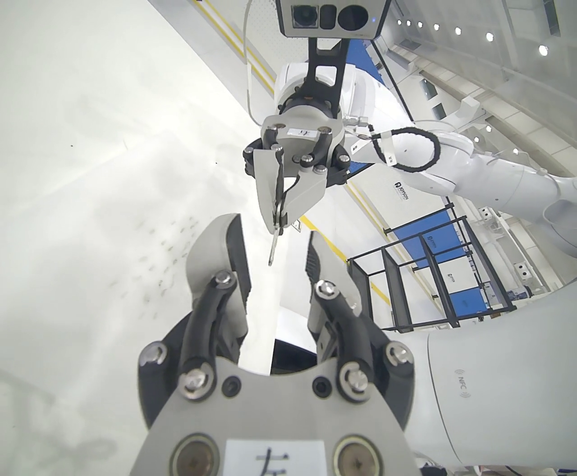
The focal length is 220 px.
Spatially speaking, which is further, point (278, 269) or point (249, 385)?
point (278, 269)

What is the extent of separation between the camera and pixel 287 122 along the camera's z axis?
0.662 feet

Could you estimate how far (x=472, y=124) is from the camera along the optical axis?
4.42 meters

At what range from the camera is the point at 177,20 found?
1697mm

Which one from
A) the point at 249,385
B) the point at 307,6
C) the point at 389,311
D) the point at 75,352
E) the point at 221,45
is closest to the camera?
the point at 249,385

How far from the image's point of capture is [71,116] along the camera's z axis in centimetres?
21.6

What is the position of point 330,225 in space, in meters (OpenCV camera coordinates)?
(0.612, -0.165, 2.650)

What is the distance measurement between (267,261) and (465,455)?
0.42 meters

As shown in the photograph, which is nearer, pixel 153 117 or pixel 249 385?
pixel 249 385

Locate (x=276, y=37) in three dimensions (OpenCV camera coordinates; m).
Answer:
(-0.049, -2.245, 2.293)

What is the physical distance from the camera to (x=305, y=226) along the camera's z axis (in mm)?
2216

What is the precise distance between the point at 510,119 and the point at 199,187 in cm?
588.4

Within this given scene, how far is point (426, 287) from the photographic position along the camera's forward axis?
649.0 cm

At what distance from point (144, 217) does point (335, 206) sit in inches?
117.38

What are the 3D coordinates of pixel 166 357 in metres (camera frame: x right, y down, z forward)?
(-0.039, 0.040, 0.071)

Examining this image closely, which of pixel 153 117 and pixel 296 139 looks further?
pixel 153 117

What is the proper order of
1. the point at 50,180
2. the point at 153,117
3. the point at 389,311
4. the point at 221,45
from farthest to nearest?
the point at 389,311, the point at 221,45, the point at 153,117, the point at 50,180

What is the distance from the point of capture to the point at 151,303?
0.21 metres

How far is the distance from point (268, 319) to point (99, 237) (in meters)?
0.24

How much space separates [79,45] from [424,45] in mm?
7765

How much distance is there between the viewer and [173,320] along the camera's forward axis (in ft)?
0.74

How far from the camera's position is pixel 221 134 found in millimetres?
417

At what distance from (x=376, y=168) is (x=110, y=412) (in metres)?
4.27
